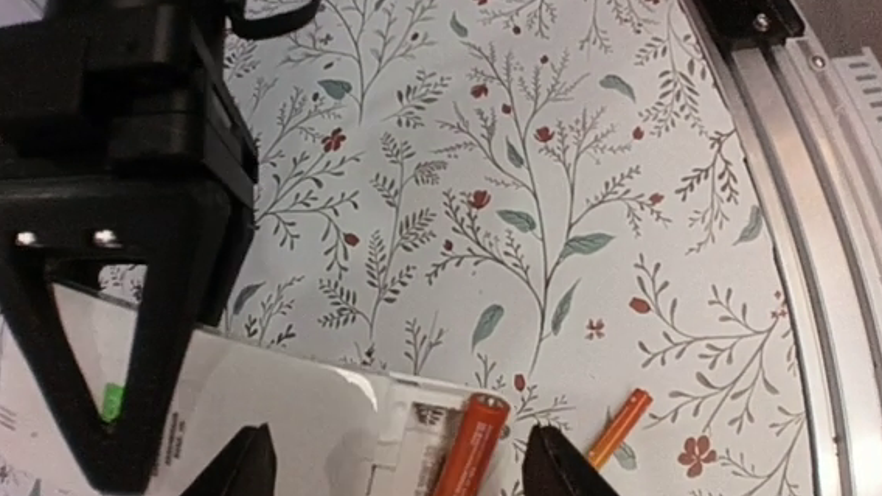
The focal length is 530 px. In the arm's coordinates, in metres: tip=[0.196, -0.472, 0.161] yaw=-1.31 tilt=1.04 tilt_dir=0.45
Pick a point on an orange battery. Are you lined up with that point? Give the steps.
Orange battery: pixel (486, 414)
Going straight down, the gripper lands at: (438, 462)
Offset right in the image ~ 0.014 m
Offset up in the image ~ 0.011 m
Image right, in the arm's axes = (cos(yaw), sin(yaw)) = (cos(-1.31), sin(-1.31)) = (0.258, -0.966)
Image up, in the arm's axes = (-sin(yaw), cos(yaw)) = (0.966, 0.258)
Move = offset right * image right + offset up * image up = 0.014 * (0.258, -0.966) + 0.011 * (0.966, 0.258) = (0.014, -0.011) m
Goal = tip + move = (0.196, -0.472) + (0.014, -0.011) = (0.210, -0.483) m
Distance to move = sqrt(0.014**2 + (-0.011)**2) = 0.018 m
Lined up (within 0.02 m)? 0.018 < 0.02, so yes
